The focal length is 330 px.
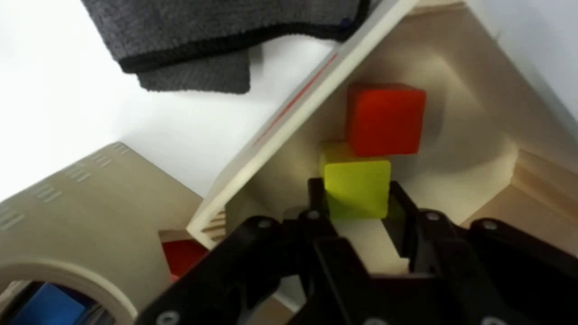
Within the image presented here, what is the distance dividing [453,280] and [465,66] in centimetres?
10.6

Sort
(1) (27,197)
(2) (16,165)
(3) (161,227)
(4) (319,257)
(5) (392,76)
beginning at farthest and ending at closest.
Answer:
1. (2) (16,165)
2. (5) (392,76)
3. (3) (161,227)
4. (1) (27,197)
5. (4) (319,257)

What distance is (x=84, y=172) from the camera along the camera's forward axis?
0.477ft

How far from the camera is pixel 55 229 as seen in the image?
113mm

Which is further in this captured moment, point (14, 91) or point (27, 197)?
point (14, 91)

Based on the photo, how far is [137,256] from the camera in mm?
124

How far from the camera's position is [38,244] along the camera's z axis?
0.342 feet

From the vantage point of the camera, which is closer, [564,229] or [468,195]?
[564,229]

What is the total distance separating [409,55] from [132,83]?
14.2 cm

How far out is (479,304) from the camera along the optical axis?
75 mm

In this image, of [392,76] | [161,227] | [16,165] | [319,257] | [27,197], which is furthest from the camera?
[16,165]

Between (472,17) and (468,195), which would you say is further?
(468,195)

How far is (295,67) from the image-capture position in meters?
0.168

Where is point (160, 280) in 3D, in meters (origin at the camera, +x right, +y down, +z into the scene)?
(-0.048, 0.043, 0.121)

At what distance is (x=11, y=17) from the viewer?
6.39 inches

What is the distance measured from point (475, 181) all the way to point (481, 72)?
0.234 feet

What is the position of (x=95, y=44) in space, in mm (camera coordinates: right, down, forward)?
(-98, -60, 166)

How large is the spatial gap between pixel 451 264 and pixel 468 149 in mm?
110

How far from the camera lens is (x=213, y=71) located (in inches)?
5.13

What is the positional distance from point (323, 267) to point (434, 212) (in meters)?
0.061

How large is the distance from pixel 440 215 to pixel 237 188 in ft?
0.258

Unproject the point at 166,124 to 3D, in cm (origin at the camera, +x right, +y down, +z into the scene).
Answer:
(-6.8, -2.1, 18.0)

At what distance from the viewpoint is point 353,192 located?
0.512ft
